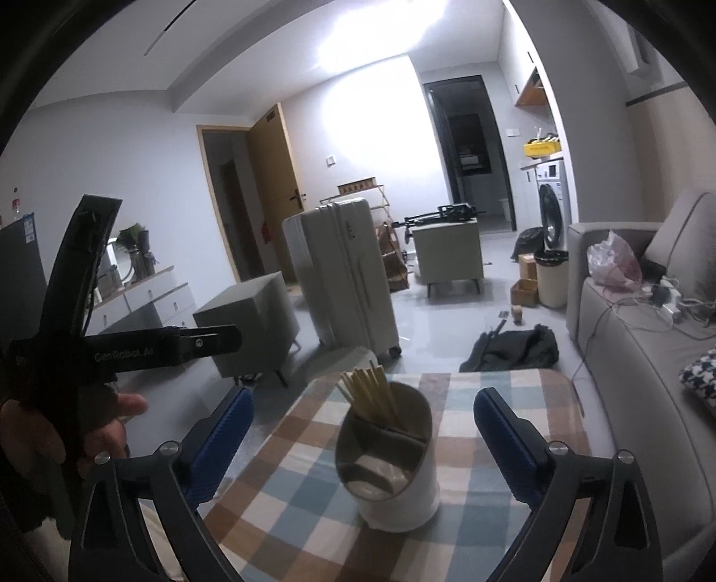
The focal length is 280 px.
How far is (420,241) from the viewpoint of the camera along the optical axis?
1.723 meters

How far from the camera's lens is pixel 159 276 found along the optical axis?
1502mm

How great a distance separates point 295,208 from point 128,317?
78.14 inches

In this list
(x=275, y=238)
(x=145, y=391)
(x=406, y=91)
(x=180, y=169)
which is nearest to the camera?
(x=145, y=391)

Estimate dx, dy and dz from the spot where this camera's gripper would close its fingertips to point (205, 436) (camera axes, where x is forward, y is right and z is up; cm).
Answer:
(-4.9, -5.9, -0.9)

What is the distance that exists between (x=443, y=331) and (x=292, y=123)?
116.70 inches

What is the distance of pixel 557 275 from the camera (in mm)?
1207

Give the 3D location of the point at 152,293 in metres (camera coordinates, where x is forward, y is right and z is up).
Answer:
(1.442, -1.422, 0.115)

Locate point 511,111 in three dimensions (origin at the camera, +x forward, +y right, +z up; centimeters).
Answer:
(228.5, 174.0, 237.5)

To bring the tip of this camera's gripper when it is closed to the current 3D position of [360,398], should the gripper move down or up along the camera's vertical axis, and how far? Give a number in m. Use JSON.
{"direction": "down", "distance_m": 0.064}

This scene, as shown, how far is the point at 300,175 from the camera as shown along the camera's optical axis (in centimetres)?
292.8

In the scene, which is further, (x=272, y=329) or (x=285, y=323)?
(x=285, y=323)

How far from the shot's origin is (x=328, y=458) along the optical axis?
0.425 metres

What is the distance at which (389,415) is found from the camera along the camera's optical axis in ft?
0.982

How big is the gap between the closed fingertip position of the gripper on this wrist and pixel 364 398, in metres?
0.190

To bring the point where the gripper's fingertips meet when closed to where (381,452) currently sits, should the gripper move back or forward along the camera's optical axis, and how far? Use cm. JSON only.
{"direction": "forward", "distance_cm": 15.9}

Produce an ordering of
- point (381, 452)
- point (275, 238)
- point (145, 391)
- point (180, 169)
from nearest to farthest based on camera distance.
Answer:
point (381, 452), point (145, 391), point (180, 169), point (275, 238)

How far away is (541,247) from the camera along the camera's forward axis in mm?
1885

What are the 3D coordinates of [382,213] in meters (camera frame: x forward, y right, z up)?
(2.673, 0.173, 0.985)

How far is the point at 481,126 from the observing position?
3.754 m

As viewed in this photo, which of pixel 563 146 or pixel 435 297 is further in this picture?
pixel 435 297

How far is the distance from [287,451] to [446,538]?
0.323 m

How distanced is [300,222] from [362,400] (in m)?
0.836

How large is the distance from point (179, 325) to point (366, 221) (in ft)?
4.977

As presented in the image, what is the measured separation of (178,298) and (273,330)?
3.317ft

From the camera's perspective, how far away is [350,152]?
104.82 inches

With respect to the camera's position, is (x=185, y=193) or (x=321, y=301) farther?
(x=185, y=193)
